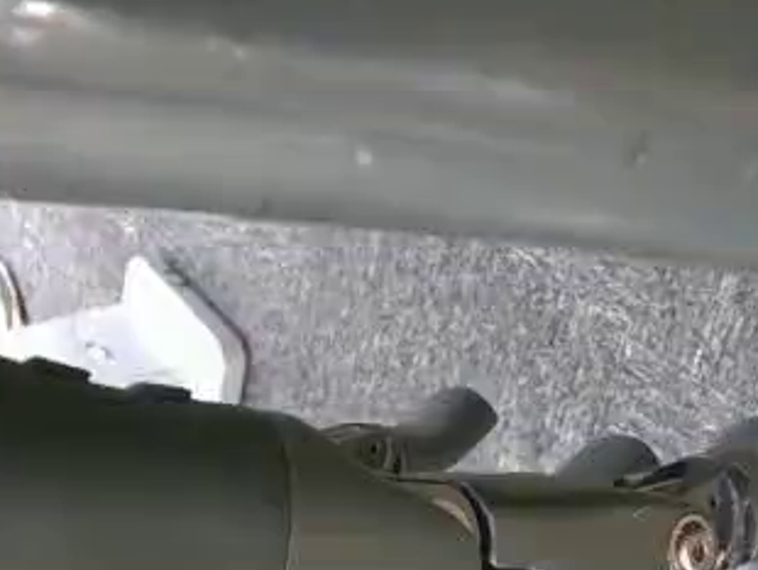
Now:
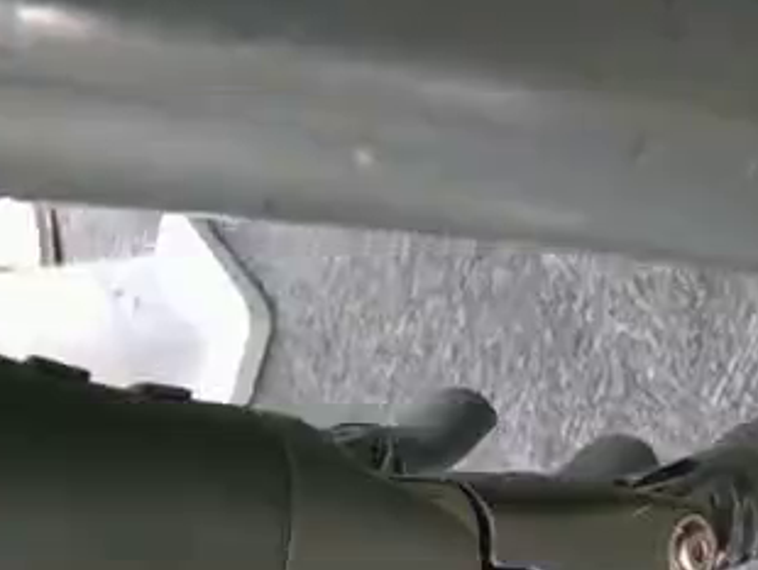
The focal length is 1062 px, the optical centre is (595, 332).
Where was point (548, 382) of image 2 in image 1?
[528, 376]
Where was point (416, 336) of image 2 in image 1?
[393, 349]
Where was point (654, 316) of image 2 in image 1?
[626, 294]
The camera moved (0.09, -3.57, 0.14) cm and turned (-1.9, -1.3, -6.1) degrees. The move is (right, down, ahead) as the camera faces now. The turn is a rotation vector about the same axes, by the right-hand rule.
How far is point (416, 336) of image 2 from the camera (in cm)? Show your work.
In image 1: (393, 349)
Lens distortion: small
With the camera's turn undone = (393, 349) rotated by (1.9, 1.3, 6.1) degrees = (419, 294)
Shift in y = 294 − 336 = -42 px
Pixels from centre = 294 − 332 = -38 px
Depth = (focal length × move down − pixels from centre × move ahead) / shift = (1062 × (-3.57) − (-38) × 0.14) / (-42) = (-3791.34 − (-5.32)) / (-42) = -3786.02 / (-42) = 90.1 cm
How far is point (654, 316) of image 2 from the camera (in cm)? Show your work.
In image 1: (626, 294)
Lens distortion: small
With the camera's turn undone = (626, 294) rotated by (1.9, 1.3, 6.1) degrees = (656, 263)
Shift in y = 263 − 316 = -53 px
Pixels from centre = 263 − 332 = -69 px
Depth = (focal length × move down − pixels from centre × move ahead) / shift = (1062 × (-3.57) − (-69) × 0.14) / (-53) = (-3791.34 − (-9.66)) / (-53) = -3781.68 / (-53) = 71.4 cm
